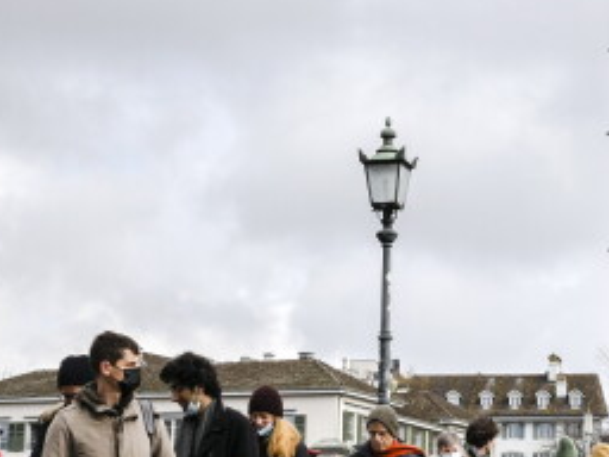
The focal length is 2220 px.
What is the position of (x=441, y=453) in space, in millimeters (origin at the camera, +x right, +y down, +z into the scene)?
(982, 1617, 15947)

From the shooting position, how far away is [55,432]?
10551 millimetres

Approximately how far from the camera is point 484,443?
55.4 ft

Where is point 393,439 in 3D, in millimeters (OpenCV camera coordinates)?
(573, 1353, 14267)

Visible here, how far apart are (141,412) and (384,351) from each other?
9.09 m

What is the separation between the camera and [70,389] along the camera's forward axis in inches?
442

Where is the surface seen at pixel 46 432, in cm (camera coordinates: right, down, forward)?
(-125, 99, 1092)

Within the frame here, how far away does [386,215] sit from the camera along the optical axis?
20.3 m

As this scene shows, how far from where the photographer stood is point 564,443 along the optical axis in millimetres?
16403

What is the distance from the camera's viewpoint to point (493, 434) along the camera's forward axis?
16.9m

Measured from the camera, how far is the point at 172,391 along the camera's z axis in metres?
12.2

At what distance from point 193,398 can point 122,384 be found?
1542mm

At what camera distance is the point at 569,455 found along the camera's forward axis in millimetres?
16478

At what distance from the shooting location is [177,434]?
42.8 feet
